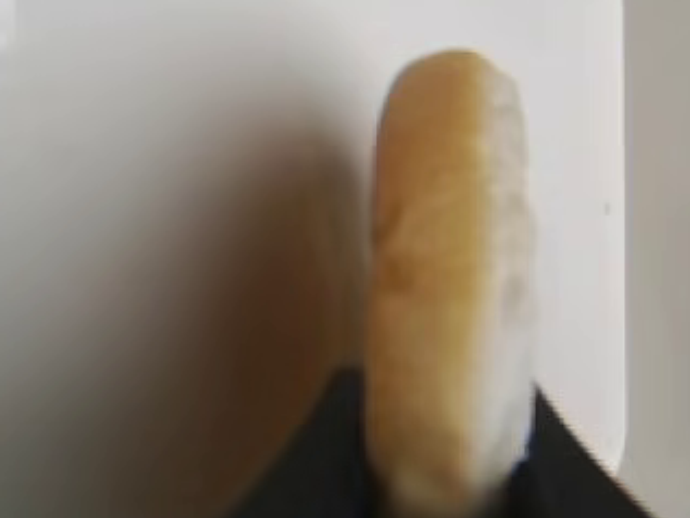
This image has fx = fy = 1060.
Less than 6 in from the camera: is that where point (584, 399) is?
no
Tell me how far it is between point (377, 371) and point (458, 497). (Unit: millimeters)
13
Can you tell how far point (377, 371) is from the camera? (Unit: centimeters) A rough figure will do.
10
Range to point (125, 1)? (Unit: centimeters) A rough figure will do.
14
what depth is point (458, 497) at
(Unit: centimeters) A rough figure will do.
9
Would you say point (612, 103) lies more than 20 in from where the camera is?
no
